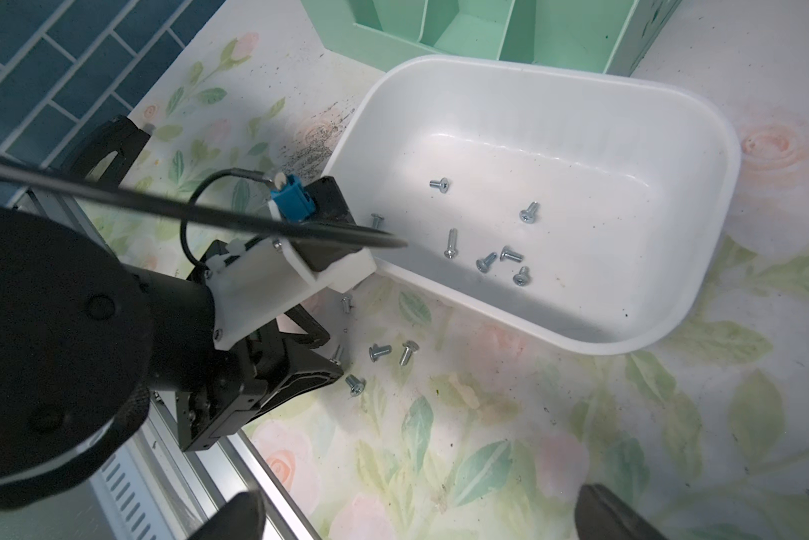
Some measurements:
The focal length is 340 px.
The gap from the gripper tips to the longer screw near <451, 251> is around 0.208 m.
